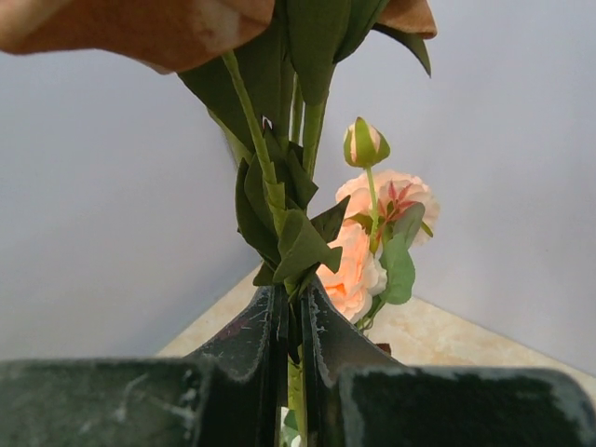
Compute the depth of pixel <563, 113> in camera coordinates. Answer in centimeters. 38.2
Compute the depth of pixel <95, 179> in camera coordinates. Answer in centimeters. 63.0
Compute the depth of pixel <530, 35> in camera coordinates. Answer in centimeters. 36.7
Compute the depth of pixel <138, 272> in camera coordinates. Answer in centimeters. 73.0
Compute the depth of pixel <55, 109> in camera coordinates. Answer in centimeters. 56.5
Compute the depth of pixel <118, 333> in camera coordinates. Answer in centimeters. 73.6
